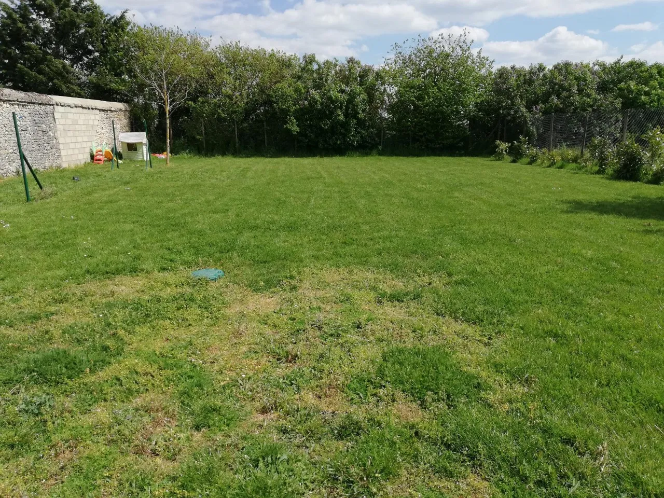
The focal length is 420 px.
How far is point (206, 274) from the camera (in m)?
4.980
